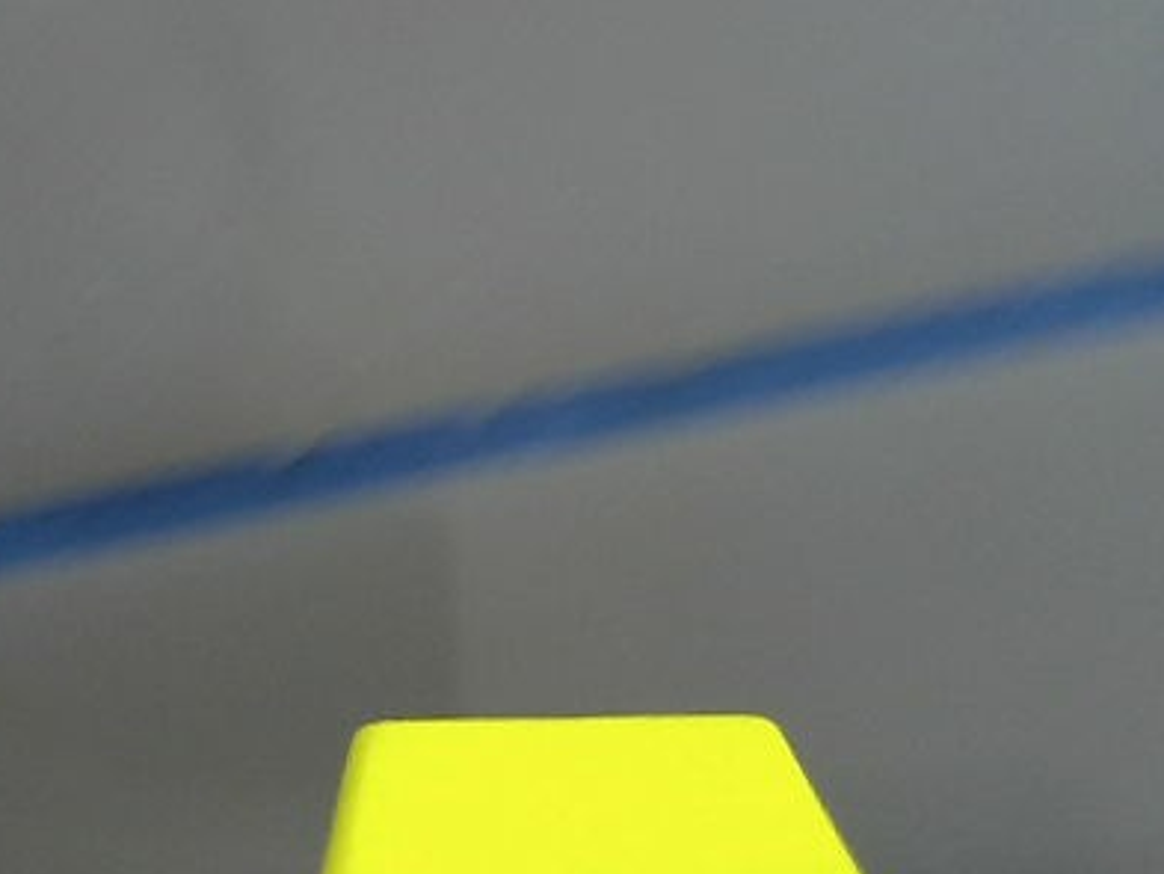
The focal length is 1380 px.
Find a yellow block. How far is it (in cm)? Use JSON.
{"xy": [484, 828], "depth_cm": 13.3}
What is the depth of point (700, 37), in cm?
19.5
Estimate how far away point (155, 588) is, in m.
0.197
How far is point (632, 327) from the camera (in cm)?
19.5
